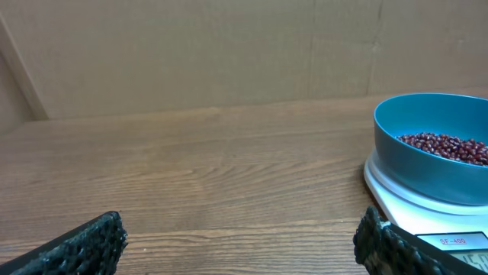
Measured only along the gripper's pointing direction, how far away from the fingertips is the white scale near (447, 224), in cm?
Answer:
~11.9 cm.
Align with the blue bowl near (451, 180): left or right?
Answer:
Right.
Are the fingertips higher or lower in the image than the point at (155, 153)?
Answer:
Lower.
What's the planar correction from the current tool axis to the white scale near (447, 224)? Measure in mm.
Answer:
211 mm right; 121 mm down.
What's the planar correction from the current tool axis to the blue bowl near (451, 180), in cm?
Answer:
19.3 cm right; 6.4 cm down.
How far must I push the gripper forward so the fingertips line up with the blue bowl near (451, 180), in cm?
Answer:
~11.7 cm.
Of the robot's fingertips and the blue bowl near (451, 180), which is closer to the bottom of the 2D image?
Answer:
The robot's fingertips.
